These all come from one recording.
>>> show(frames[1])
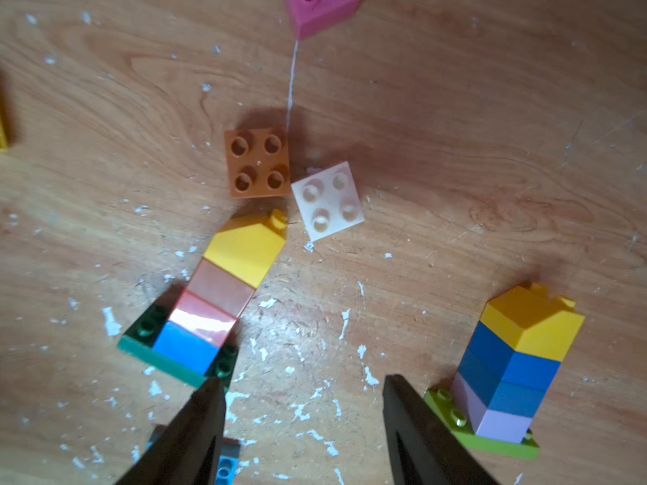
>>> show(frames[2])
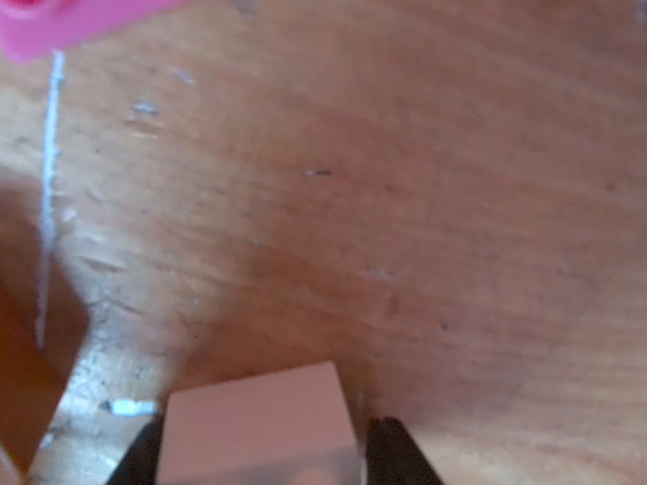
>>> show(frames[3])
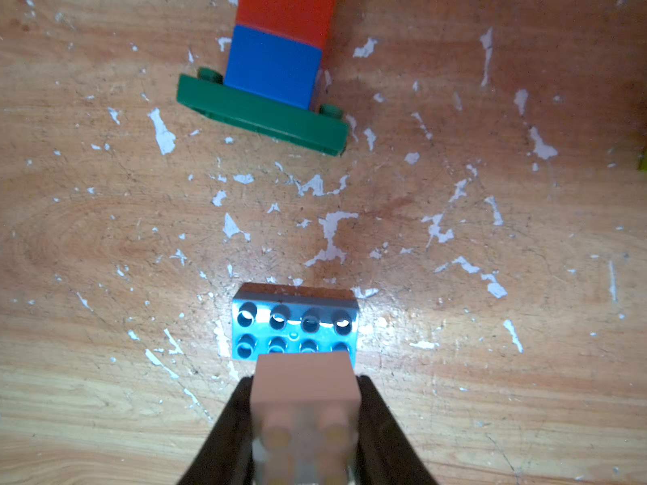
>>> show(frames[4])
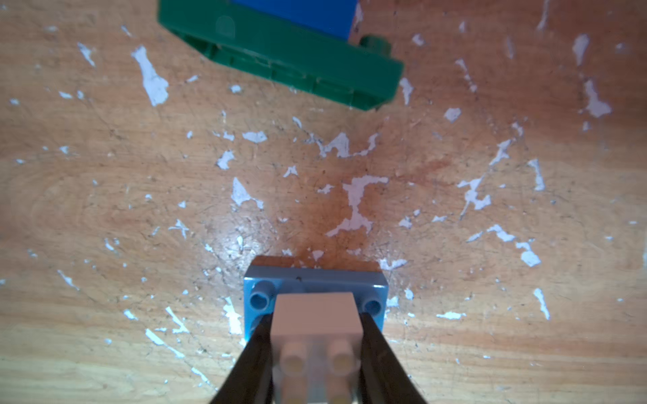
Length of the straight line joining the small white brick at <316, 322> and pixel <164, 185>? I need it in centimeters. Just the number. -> 8.3
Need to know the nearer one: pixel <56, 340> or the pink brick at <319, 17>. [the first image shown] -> pink brick at <319, 17>
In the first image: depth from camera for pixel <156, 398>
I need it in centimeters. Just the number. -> 18.6
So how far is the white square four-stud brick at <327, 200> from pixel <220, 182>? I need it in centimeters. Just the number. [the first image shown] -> 6.4
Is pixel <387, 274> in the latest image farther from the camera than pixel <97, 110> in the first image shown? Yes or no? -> No
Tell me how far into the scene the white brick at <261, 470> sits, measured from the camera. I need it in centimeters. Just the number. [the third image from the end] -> 8.1
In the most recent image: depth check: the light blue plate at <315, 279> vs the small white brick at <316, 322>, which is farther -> light blue plate
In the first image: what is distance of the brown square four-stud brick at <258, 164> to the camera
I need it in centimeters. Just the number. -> 13.6
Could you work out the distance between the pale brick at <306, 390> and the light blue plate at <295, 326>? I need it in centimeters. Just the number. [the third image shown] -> 5.9
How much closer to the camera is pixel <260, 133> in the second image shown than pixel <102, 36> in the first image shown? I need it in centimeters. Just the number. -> 4.7
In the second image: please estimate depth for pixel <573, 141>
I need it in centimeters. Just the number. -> 9.4
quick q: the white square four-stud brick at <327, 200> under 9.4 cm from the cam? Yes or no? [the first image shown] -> No
